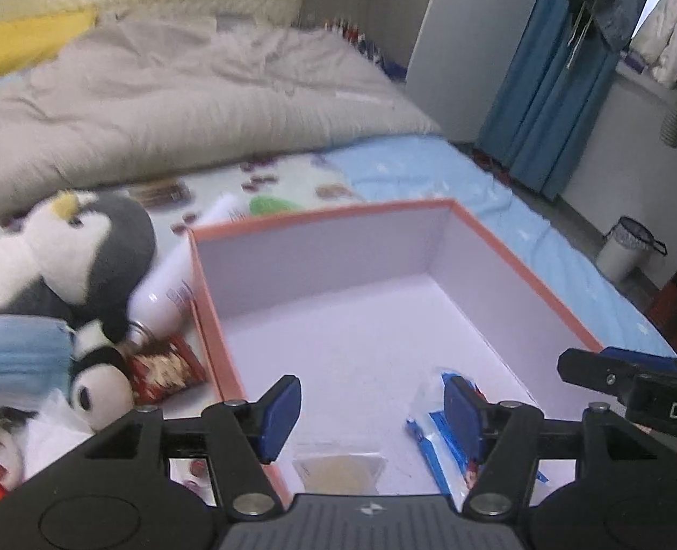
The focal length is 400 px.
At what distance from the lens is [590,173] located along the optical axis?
1.90 meters

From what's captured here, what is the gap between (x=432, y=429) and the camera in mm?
329

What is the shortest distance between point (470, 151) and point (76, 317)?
2.42 metres

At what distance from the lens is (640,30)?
95.9 centimetres

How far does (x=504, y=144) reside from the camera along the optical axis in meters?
2.20

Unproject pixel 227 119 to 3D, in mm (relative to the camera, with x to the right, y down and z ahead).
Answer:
(-183, -251, 601)

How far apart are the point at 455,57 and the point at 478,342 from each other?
6.046ft

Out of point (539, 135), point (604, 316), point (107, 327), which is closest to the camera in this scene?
point (107, 327)

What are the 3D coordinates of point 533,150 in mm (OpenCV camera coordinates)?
(1089, -722, 2009)

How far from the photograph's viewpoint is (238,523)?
0.06 m

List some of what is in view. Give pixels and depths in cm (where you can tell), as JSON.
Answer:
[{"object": "clear pouch", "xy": [339, 471]}, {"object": "box", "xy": [515, 271], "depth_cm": 39.2}]

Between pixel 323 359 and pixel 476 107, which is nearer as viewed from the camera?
pixel 323 359

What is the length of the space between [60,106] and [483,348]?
0.85m

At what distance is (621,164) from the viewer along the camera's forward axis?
1.72 meters

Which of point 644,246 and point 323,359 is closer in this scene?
point 323,359

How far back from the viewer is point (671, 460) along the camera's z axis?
53 millimetres

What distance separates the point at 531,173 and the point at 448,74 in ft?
2.46

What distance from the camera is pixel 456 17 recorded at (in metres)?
1.59
